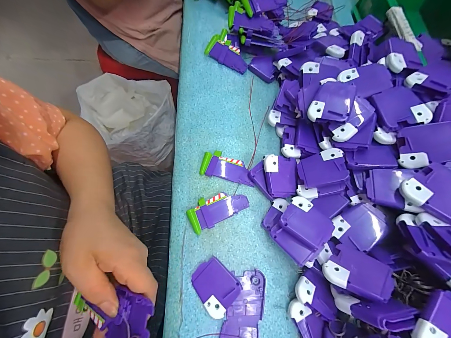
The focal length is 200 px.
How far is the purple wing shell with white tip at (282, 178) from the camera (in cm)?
30.0
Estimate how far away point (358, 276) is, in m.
0.226
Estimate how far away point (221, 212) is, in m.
0.294
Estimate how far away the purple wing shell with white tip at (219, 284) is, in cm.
26.6
